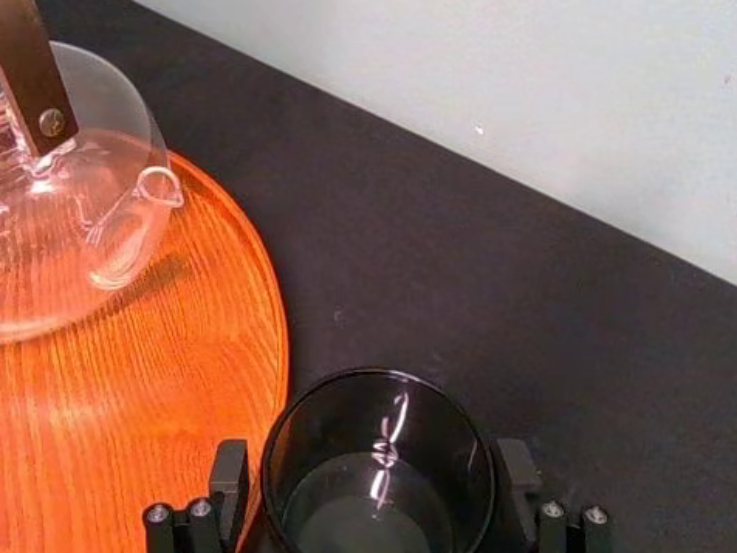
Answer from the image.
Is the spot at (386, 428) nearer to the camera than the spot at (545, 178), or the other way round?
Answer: the spot at (386, 428)
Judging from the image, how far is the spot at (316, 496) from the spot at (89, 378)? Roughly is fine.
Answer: 4 inches
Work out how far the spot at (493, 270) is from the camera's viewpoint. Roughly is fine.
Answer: 12 inches
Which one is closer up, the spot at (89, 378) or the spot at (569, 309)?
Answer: the spot at (89, 378)
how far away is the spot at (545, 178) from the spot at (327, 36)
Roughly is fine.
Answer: 6 inches
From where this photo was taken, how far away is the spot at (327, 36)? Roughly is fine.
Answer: 15 inches
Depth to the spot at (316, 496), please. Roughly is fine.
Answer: 8 inches
